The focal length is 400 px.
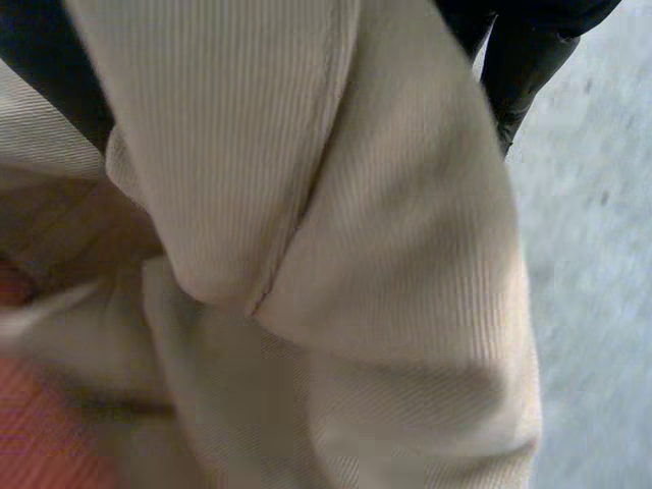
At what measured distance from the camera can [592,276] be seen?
44.3cm

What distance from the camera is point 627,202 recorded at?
0.442 meters

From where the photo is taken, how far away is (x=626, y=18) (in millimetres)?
452

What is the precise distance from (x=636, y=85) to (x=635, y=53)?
0.036 m

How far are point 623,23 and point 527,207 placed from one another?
9.15 inches

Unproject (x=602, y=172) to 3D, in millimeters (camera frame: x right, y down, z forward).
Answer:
(317, -78, 450)

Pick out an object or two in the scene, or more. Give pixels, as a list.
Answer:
- orange cloth [41, 438]
- beige cloth [336, 255]

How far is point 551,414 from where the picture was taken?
17.30 inches

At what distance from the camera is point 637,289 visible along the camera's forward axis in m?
0.432

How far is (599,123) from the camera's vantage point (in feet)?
1.498

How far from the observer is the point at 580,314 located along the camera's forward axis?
442mm

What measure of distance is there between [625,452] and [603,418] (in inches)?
1.52

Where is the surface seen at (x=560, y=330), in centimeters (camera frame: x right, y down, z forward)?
(26.6, 10.0, 44.5)

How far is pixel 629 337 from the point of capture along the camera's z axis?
1.412ft

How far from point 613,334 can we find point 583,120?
0.244m
